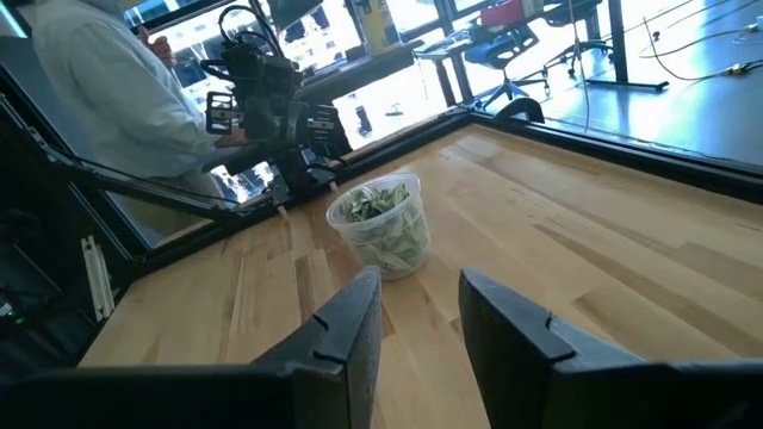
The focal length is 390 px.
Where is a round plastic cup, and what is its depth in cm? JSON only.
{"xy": [388, 238], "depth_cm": 38.6}
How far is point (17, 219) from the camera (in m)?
0.627
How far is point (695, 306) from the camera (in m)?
0.265
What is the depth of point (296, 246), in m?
0.582
